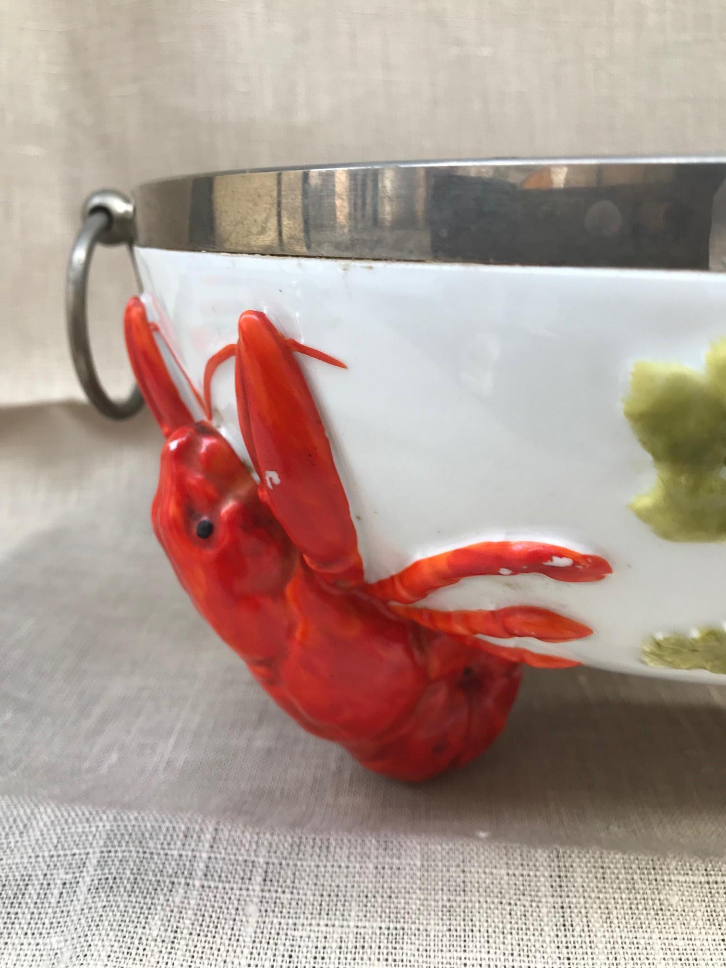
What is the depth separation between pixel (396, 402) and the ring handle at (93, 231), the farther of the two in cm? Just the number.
8
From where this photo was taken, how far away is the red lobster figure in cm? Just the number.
26
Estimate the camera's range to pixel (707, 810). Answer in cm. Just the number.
28
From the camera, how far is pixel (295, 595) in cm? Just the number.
26
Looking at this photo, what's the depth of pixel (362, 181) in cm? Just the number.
21
